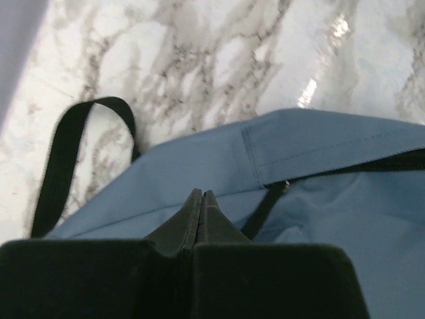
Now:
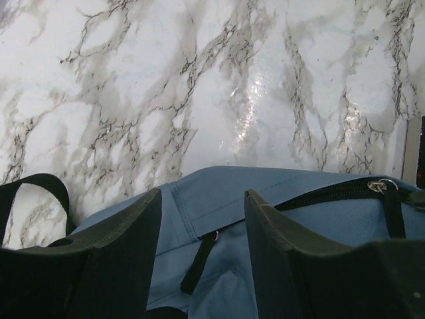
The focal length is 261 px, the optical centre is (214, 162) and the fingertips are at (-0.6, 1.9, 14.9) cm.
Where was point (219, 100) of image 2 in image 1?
[315, 30]
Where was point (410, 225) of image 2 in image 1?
out of view
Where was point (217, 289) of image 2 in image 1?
[280, 242]
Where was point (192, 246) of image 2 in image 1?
[256, 193]
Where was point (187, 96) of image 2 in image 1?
[276, 21]
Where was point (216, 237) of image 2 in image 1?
[285, 188]
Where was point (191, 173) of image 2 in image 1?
[266, 114]
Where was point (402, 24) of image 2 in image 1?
out of view
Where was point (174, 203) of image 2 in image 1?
[243, 144]
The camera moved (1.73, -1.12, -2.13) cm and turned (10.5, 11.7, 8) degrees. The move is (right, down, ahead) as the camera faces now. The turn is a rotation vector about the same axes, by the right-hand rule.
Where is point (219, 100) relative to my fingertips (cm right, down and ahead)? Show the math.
Same point in image 1: (315, 30)
Lens distortion: small
Corrected for the turn = (315, 30) rotated by (-10.5, -11.7, -8) degrees = (239, 83)
Disparity in x = 239 - 219 = 20 px
Pixels from centre = 239 - 214 = 25 px
Depth = (focal length · move right - pixels from centre · move ahead) / disparity = (261 · 1.73 - 25 · (-2.13)) / 20 = (451.53 - (-53.25)) / 20 = 504.78 / 20 = 25.2 cm
Right of the camera = (x - centre x) · depth / focal length = (219 - 214) · 25.2 / 261 = 0.5 cm
Down from the camera = (y - centre y) · depth / focal length = (100 - 162) · 25.2 / 261 = -6.0 cm
Offset = (right, down, depth) - fingertips = (0.5, -6.0, 25.2) - (-0.6, 1.9, 14.9) = (1.1, -7.9, 10.3) cm
Is that point where the fingertips would close? no
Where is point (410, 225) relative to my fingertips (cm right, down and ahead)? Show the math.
Same point in image 1: out of view, so can't triangulate
Depth by eye ≈ 16.5 cm
Right of the camera ≈ 12.6 cm
Down from the camera ≈ 4.0 cm
Offset = (right, down, depth) - fingertips = (12.6, 4.0, 16.5) - (-0.6, 1.9, 14.9) = (13.2, 2.1, 1.6) cm
Is that point where the fingertips would close? no
